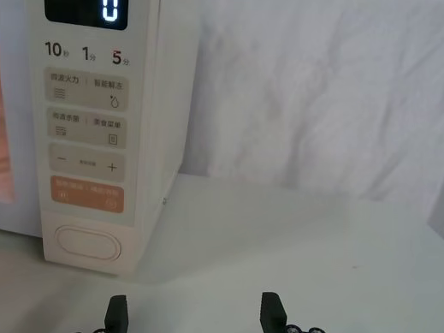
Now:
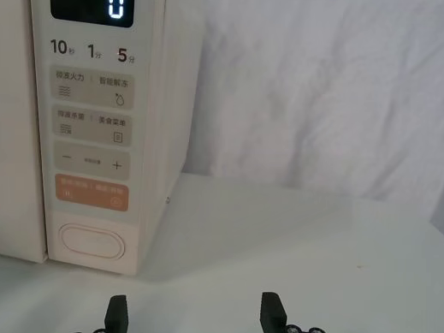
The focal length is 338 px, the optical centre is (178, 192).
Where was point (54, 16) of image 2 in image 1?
[48, 19]
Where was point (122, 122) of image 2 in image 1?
[117, 124]
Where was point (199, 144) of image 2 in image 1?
[197, 145]
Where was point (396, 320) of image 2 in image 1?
[392, 321]
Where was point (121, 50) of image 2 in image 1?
[115, 53]
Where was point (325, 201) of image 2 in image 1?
[322, 202]
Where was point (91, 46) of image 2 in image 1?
[85, 49]
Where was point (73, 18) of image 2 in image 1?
[67, 20]
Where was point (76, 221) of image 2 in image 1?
[72, 222]
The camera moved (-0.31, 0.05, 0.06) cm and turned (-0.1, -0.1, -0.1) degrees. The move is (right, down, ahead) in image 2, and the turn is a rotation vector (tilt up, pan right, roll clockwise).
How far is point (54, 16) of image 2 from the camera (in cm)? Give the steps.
In image 1: (48, 19)
Lens distortion: small
With the camera's turn undone = (48, 19) rotated by (0.1, 0.1, 0.1) degrees = (49, 18)
Shift in x = 49 - 54 = -5 px, too small to triangulate
Depth ~ 20.7 cm
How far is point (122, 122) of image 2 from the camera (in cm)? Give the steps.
In image 1: (117, 124)
Lens distortion: small
With the camera's turn undone = (117, 124) rotated by (0.1, 0.1, 0.1) degrees = (118, 123)
Shift in x = 118 - 122 = -4 px, too small to triangulate
Depth ~ 23.0 cm
